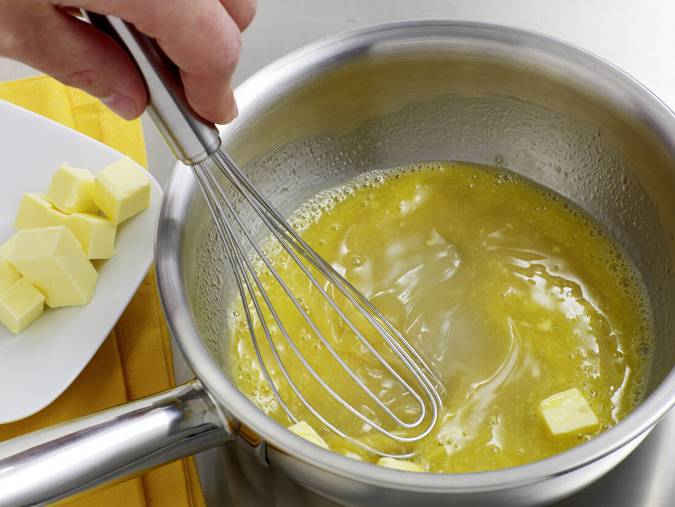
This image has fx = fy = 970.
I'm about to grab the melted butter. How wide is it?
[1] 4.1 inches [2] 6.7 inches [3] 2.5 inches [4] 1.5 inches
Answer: 2
